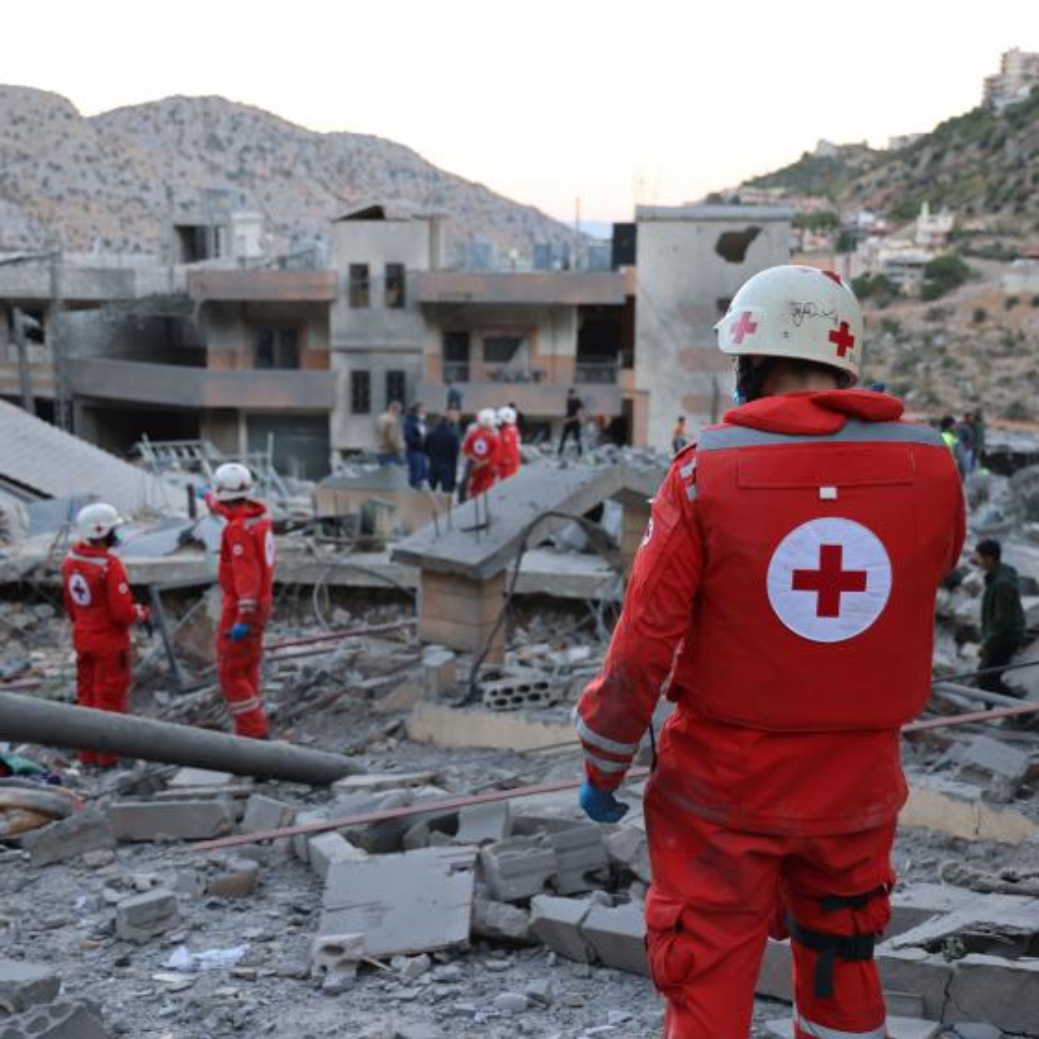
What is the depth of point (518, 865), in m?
5.027
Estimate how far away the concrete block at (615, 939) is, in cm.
453.5
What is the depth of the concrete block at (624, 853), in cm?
522.7
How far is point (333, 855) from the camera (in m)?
5.531
